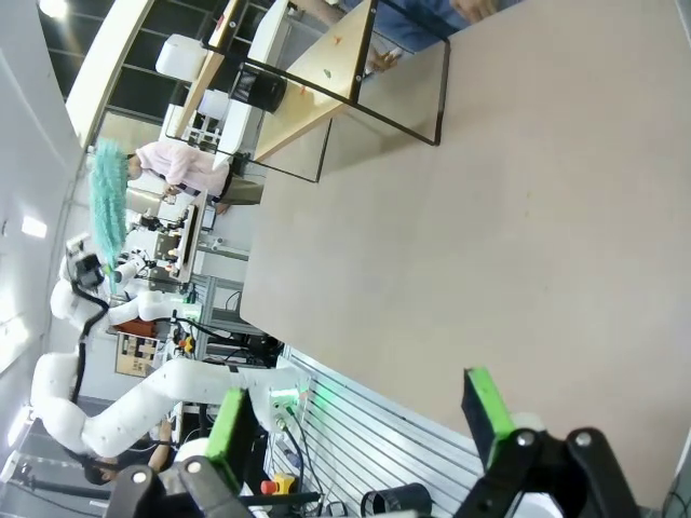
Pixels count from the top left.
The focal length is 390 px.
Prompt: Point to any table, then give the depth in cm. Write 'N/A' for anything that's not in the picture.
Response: [486, 216], 45.0 centimetres

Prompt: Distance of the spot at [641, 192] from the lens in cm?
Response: ~28.3 centimetres

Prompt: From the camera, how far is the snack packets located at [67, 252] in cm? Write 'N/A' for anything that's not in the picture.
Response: N/A

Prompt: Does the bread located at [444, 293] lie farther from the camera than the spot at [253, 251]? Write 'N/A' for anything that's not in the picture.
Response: N/A

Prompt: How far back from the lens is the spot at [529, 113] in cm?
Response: ~41.1 centimetres

